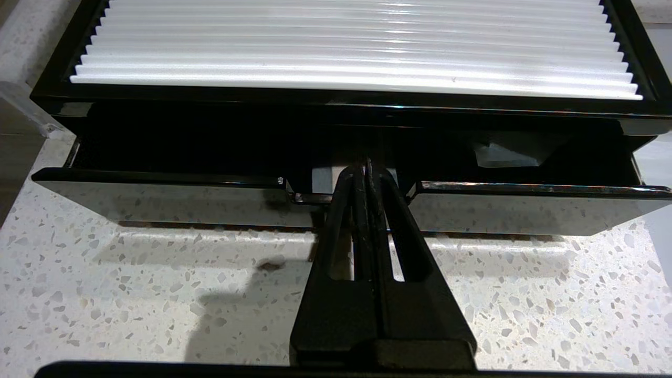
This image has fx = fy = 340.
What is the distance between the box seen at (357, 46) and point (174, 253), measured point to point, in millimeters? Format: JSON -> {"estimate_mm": 121}
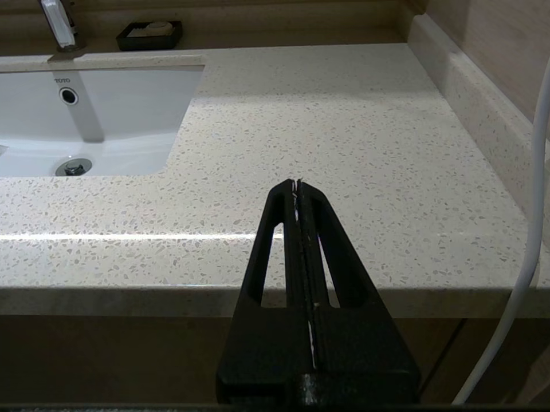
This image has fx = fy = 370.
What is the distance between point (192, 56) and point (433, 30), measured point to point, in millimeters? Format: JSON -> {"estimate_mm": 329}
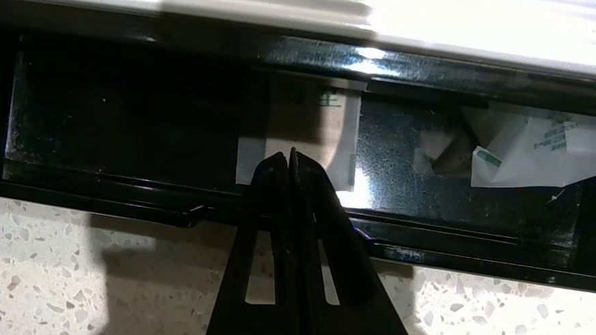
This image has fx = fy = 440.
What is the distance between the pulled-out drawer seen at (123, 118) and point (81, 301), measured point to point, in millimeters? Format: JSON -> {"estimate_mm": 72}
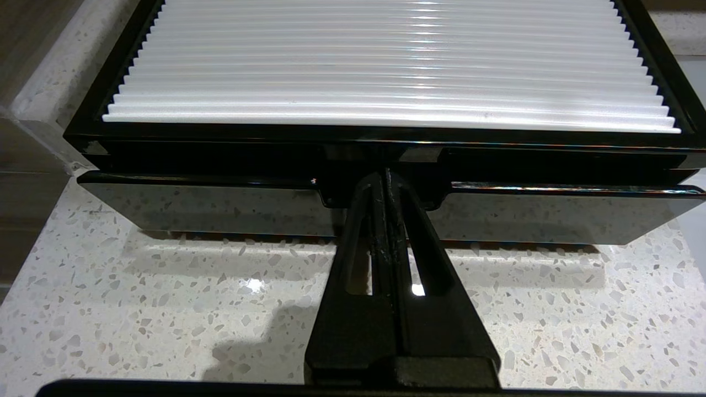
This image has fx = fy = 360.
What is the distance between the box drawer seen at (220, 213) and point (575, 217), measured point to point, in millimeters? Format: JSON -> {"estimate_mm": 136}
